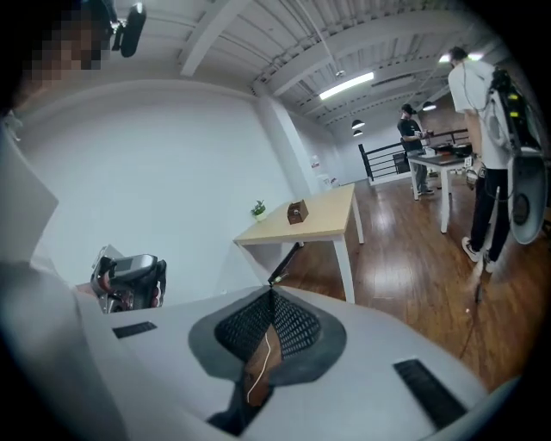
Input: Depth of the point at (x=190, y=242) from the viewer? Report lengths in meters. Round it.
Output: 0.9 meters
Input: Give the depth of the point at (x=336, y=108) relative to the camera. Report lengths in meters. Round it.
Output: 3.4 meters
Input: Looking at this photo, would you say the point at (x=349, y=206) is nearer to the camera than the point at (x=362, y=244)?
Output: yes
